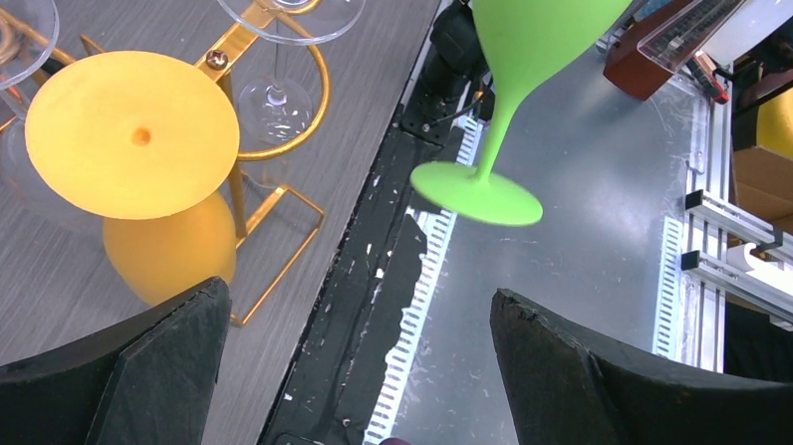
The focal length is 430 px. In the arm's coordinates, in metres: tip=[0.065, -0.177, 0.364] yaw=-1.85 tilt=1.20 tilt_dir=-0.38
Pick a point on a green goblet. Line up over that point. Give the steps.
Green goblet: at (536, 32)
Going straight down, the gripper lands at: (284, 351)
Offset right in the picture ≈ 0.071 m
Offset up in the picture ≈ 0.112 m
Picture right, in the arm's axes = (cos(yaw), sin(yaw)) = (cos(-1.85), sin(-1.85)) = (-0.276, -0.961)
Picture up, in the arm's axes = (-sin(yaw), cos(yaw)) = (0.961, -0.276)
Move = offset right · picture right + offset up · picture up = 0.071 · (-0.276, -0.961) + 0.112 · (0.961, -0.276) = (0.088, -0.099) m
Goal = tip + move = (0.065, -0.177) + (0.088, -0.099) = (0.153, -0.276) m
Distance to move = √(0.088² + (-0.099)²) = 0.132 m
Lined up to begin with (within 0.02 m)? 0.132 ≥ 0.02, so no
